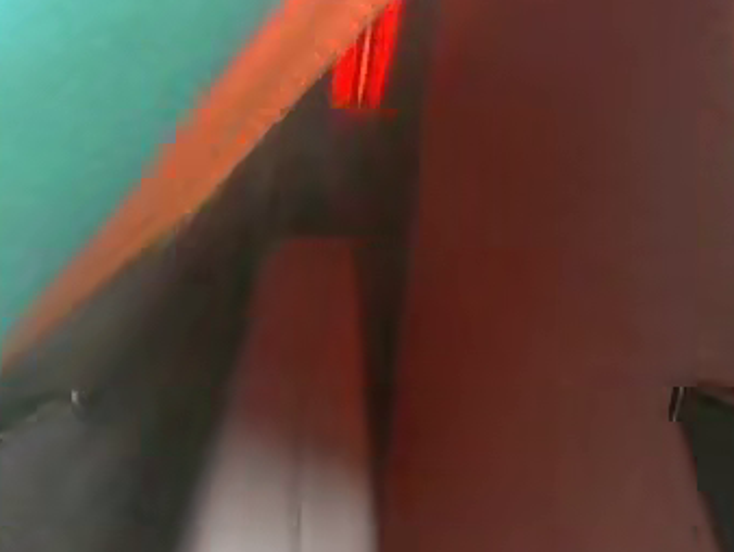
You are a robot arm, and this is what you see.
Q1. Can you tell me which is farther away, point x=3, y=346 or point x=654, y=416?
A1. Point x=654, y=416.

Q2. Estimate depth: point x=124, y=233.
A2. The depth is 72mm.

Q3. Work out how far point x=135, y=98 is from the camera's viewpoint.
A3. That's 64mm.

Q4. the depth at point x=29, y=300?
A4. Approximately 66mm.

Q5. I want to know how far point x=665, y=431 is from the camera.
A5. 99mm, roughly.

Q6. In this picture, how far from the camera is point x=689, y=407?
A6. It's 91mm away.

